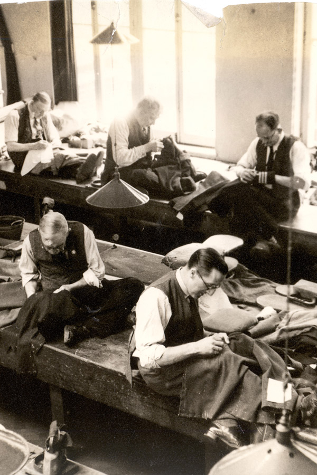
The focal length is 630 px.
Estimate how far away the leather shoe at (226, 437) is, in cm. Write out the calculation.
Edge pixels: (207, 430), (244, 444)
True span across the view ≈ 23.7 cm
Span in the image = √((244 − 207)² + (444 − 430)²) = 40 px
Depth = focal length × true span / span in the image = 630 × 23.7 / 40 = 373.3 cm
